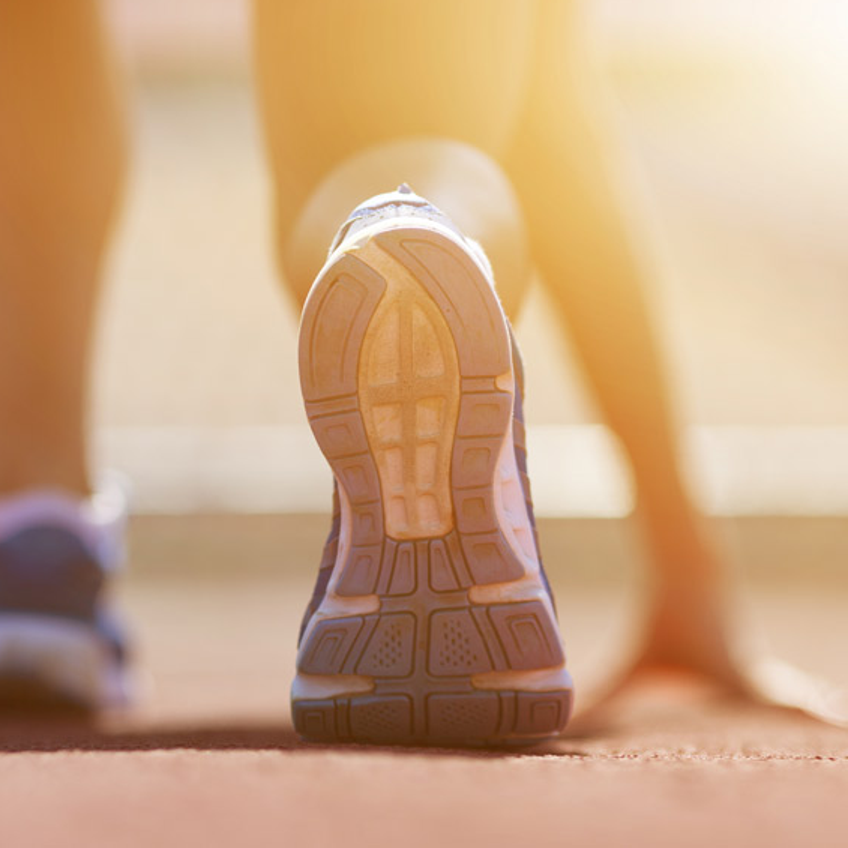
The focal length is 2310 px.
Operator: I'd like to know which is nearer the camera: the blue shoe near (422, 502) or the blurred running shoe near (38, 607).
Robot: The closer one is the blue shoe.
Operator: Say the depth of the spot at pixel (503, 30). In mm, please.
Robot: Close to 1032 mm.
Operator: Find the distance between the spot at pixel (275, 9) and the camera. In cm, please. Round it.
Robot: Somewhere near 104 cm.
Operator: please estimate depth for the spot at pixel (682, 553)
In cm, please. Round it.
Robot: Approximately 136 cm.
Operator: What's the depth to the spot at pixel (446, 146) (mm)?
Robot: Its depth is about 1011 mm.
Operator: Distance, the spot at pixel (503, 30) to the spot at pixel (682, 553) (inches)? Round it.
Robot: My estimate is 18 in.
